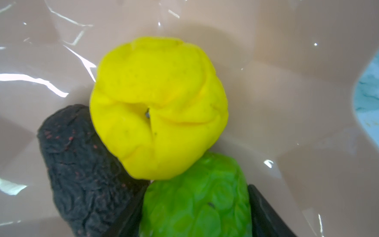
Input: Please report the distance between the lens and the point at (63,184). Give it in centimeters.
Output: 8.4 centimeters
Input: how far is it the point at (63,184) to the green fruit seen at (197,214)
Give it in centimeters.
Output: 7.5 centimeters
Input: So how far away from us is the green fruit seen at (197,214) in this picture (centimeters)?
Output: 6.7 centimeters
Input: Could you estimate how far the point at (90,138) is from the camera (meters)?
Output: 0.087 meters
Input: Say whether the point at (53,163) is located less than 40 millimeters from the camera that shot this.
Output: Nope
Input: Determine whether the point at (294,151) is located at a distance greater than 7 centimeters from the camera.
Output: Yep
